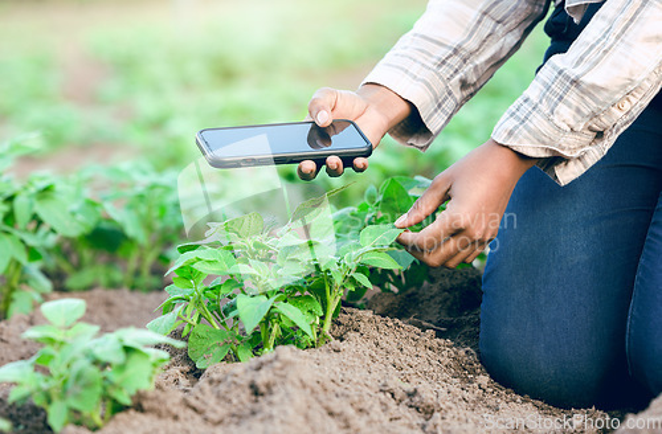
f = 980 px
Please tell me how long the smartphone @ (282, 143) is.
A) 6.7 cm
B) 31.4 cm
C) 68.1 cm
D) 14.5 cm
D)
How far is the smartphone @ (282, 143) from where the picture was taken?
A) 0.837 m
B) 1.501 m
A)
